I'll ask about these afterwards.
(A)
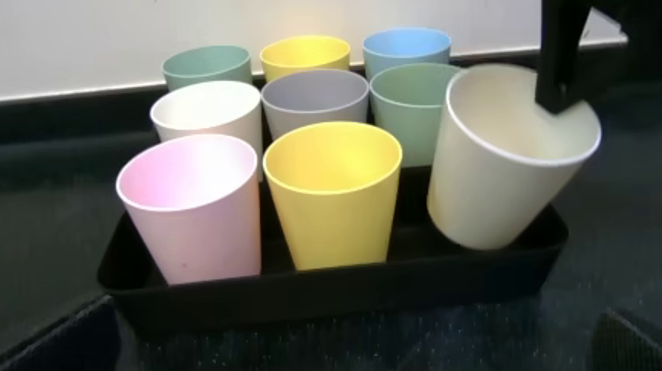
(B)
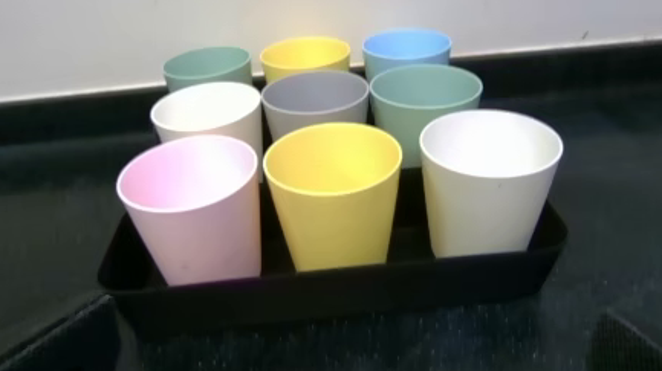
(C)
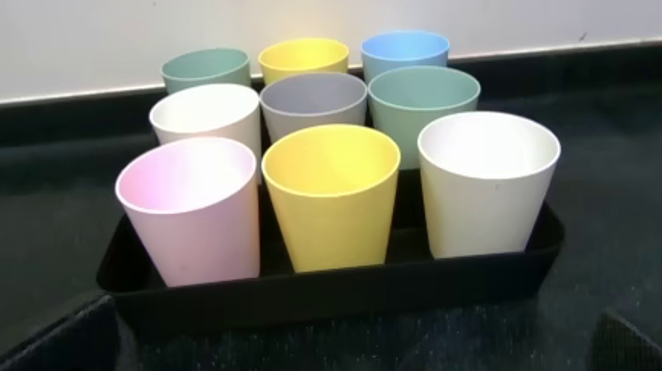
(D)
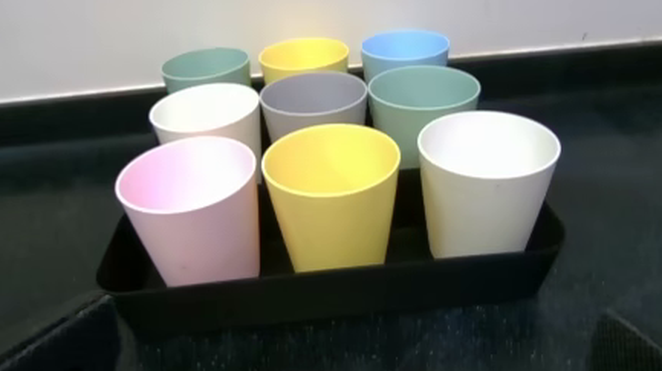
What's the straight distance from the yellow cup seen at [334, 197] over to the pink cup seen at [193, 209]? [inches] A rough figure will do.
Approximately 3 inches

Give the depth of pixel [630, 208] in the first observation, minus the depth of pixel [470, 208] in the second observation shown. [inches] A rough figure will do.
4 inches

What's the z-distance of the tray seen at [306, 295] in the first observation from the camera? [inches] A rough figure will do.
Approximately 11 inches

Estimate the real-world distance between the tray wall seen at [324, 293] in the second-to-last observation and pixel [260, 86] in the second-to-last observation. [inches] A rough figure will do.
Approximately 10 inches

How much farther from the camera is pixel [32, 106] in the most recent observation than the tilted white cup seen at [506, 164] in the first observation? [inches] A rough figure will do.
9 inches

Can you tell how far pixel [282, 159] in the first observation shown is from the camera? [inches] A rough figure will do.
Approximately 11 inches

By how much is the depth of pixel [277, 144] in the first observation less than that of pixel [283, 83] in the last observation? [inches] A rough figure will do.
4 inches

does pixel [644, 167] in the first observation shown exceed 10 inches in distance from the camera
Yes

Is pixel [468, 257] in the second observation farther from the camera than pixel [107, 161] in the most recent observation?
No

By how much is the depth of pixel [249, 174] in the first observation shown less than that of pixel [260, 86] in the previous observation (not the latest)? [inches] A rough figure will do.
8 inches

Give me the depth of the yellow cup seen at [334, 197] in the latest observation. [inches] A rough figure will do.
Approximately 9 inches

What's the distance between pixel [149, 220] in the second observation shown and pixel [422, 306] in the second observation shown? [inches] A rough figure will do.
Approximately 6 inches

